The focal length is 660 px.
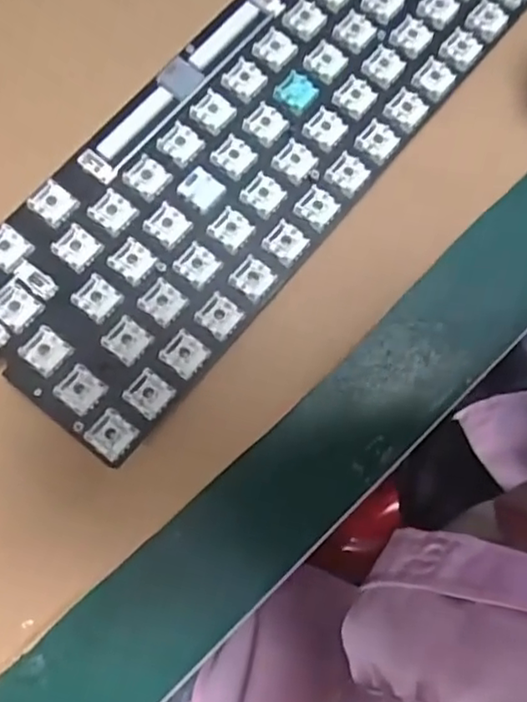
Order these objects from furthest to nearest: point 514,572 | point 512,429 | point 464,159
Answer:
point 512,429 > point 464,159 > point 514,572

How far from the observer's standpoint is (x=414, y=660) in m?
0.225

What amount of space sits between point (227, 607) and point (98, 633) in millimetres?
46

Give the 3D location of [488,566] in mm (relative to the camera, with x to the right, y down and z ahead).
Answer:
(85, 81, 239)

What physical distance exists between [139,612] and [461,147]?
226mm

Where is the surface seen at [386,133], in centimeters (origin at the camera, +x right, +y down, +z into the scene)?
(4.9, -8.6, 26.0)

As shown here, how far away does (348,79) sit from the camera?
0.879 feet

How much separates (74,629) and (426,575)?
0.133 metres

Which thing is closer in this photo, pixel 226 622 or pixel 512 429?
pixel 226 622

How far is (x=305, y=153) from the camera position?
259mm

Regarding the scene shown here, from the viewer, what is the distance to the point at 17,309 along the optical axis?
24.4 centimetres

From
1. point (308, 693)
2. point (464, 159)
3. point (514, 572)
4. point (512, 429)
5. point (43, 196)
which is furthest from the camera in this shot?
point (512, 429)

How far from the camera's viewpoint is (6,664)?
0.752ft

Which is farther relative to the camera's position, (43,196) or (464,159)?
(464,159)

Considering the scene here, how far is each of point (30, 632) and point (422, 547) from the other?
15.3 cm

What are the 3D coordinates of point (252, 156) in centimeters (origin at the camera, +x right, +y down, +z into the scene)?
(-0.4, -7.6, 25.9)

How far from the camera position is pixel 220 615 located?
0.236 m

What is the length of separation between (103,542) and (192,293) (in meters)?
0.096

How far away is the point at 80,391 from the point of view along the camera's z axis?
23.6 centimetres

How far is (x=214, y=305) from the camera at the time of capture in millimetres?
245

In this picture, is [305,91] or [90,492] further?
[305,91]

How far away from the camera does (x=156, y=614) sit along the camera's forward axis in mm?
236

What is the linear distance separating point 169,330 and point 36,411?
0.055m
